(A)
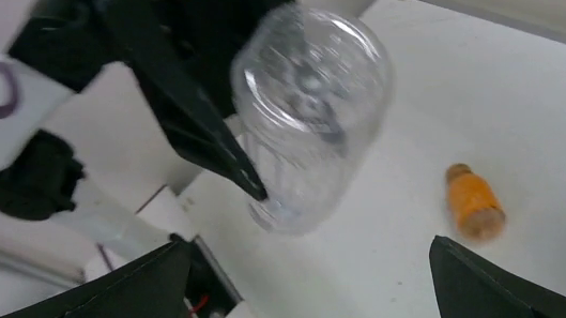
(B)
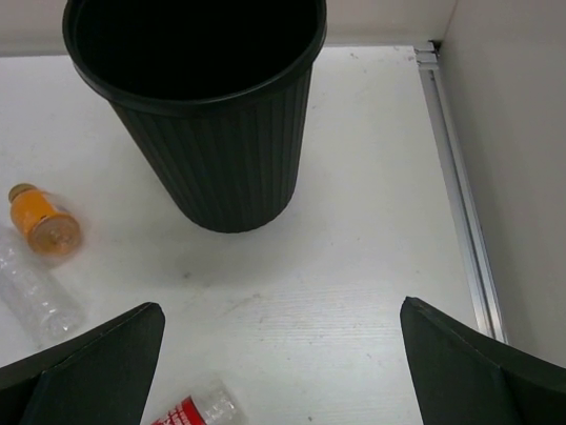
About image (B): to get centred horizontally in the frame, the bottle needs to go right.
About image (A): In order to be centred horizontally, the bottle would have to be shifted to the left.
